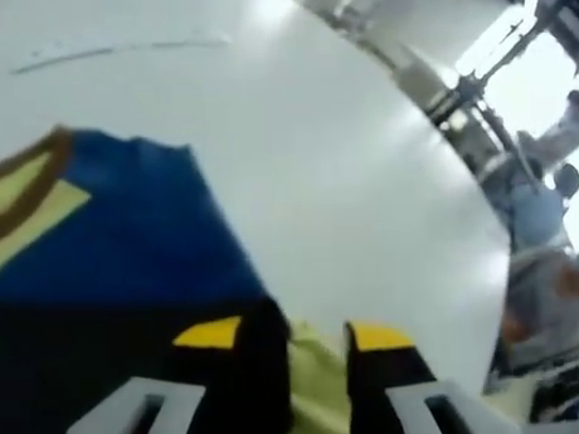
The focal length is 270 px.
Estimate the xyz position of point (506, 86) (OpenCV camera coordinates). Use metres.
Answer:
(3.064, -1.823, 2.489)

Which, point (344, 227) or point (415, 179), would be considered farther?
point (415, 179)

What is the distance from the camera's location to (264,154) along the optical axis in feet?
0.759

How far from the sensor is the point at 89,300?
0.109 m

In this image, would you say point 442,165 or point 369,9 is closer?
point 442,165

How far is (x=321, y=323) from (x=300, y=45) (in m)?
0.459

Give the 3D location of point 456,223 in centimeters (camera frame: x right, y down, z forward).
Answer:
(25.3, 1.1, 35.1)

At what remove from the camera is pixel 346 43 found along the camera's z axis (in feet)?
1.948

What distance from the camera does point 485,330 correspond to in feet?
0.865

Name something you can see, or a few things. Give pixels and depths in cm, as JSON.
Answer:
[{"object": "garment", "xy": [68, 255], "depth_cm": 11.3}]

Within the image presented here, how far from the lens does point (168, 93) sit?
0.213 m

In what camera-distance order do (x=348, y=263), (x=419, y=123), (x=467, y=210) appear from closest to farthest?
1. (x=348, y=263)
2. (x=467, y=210)
3. (x=419, y=123)

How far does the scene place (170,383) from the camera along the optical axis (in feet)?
0.204

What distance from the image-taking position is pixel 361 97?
0.411 meters

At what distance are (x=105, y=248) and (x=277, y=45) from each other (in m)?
0.400

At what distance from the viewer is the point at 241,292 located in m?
0.152

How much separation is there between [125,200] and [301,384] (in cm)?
15.8

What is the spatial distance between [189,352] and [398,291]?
0.197 metres
